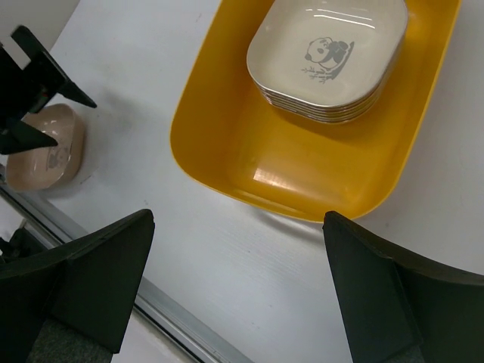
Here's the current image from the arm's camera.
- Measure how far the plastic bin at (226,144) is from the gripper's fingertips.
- Close to 23.0 centimeters.
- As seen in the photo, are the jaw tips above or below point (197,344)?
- In the photo, the jaw tips are above point (197,344).
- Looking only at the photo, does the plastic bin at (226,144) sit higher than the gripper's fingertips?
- Yes.
